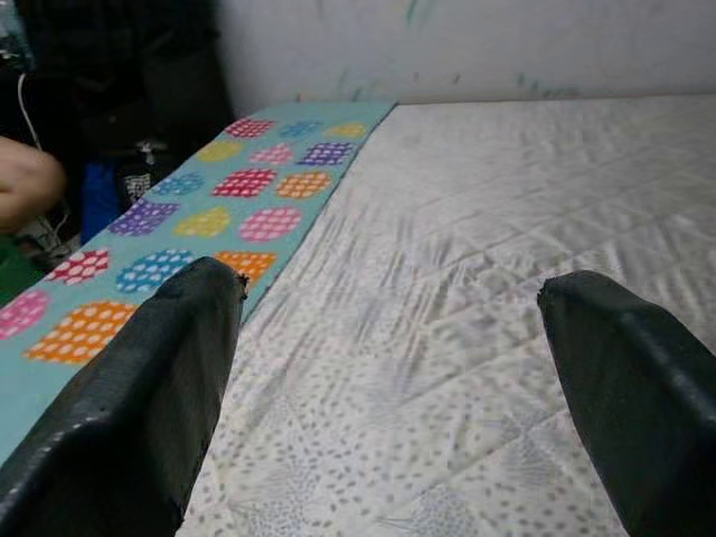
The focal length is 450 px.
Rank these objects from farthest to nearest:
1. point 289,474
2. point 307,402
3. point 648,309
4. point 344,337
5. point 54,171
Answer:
point 54,171 → point 344,337 → point 307,402 → point 289,474 → point 648,309

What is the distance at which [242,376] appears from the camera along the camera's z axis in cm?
61.9

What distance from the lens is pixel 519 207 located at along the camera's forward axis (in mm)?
880

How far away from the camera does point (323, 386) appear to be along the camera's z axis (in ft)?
1.919

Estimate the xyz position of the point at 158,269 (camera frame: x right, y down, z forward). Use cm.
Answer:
(-38.5, 0.7, 88.3)

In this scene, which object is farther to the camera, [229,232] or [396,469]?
[229,232]

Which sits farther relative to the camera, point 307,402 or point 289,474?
point 307,402

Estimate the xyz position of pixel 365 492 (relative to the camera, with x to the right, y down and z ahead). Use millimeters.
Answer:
(8, 231, 465)

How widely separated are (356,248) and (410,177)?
0.976 ft

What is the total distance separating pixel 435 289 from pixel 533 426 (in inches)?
10.40

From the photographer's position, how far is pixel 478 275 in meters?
0.726

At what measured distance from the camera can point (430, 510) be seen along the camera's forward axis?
44.3 cm

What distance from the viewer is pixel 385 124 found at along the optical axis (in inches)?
53.24

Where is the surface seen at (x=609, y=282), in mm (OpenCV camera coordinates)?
(50, 3, 91)

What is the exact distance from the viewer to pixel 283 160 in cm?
121.7

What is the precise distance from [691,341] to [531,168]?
102.6 centimetres

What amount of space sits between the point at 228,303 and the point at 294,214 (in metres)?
0.905

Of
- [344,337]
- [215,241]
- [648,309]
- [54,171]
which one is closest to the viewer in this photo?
[648,309]

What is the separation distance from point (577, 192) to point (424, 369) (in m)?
0.546

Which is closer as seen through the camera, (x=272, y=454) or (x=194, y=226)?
(x=272, y=454)

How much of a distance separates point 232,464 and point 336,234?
0.479 meters

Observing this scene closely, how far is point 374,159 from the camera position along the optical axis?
115.5 centimetres

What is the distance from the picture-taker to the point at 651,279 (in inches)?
26.47
